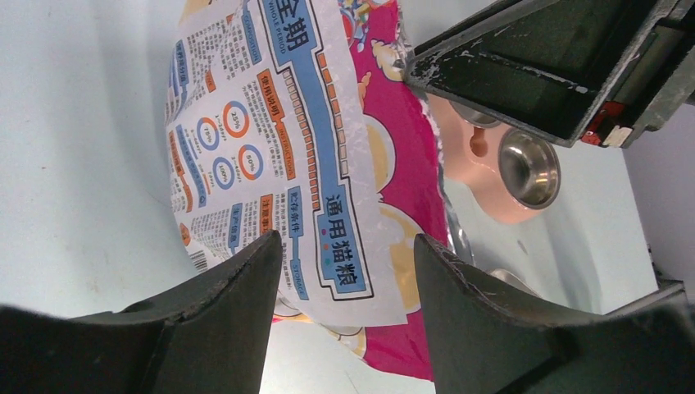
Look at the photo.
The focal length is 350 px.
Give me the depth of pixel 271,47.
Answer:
203 mm
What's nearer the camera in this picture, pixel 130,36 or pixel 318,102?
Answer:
pixel 318,102
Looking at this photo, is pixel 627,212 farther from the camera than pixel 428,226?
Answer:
yes
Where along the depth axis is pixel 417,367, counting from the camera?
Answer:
181 mm
